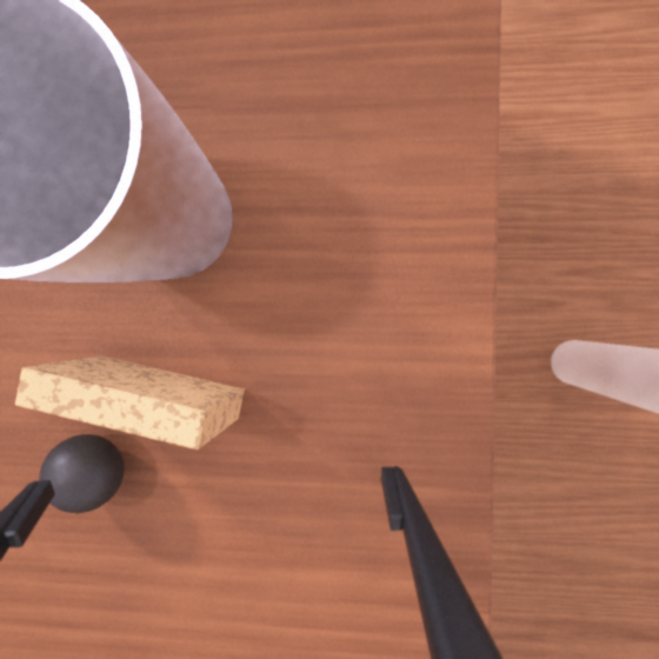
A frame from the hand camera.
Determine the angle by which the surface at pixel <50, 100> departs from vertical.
5 degrees.
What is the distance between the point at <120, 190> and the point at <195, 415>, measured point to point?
85 mm.
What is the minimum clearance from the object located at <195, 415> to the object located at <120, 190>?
37 mm.
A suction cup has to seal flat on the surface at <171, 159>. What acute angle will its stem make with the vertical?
87 degrees.
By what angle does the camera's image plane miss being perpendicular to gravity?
5 degrees.
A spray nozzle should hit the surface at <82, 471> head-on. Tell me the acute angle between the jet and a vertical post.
36 degrees.
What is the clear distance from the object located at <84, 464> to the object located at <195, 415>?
19 mm.
